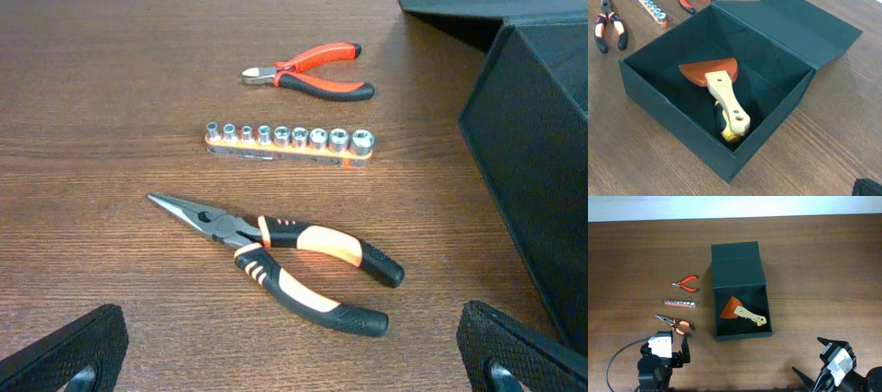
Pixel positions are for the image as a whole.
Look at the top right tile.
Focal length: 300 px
Is the container located at [678, 127] right of the gripper or left of it?
Left.
Forward gap along the tool axis between gripper tips and the container located at [678, 127] (cm)?
25.1 centimeters.
